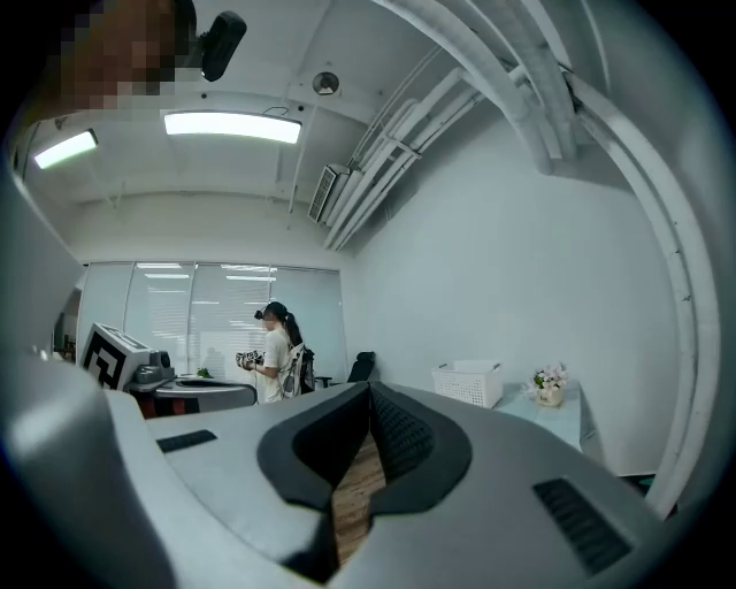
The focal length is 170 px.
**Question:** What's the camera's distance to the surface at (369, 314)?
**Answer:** 251cm

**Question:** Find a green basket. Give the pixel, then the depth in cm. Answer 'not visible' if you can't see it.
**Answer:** not visible

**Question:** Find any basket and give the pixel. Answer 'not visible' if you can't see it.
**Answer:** (468, 384)

